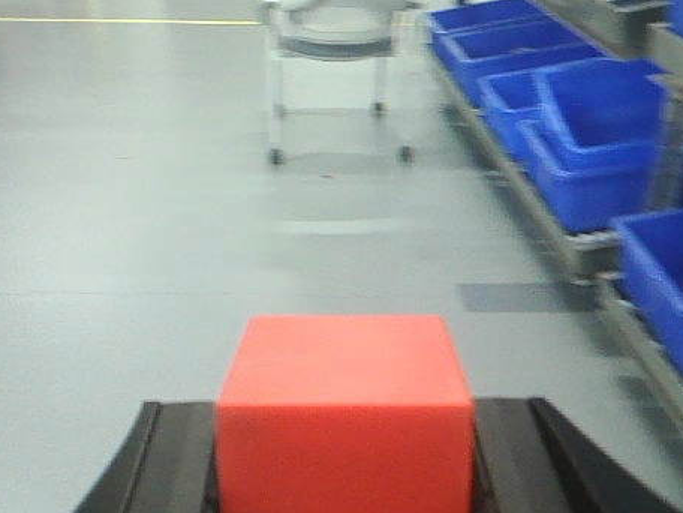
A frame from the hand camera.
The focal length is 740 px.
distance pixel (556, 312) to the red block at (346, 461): 1.82 m
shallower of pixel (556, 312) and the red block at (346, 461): the red block at (346, 461)
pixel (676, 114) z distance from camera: 1.44 m
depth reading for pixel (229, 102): 3.11 m
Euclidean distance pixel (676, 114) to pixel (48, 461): 1.36 m
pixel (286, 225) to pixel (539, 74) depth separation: 0.39 m
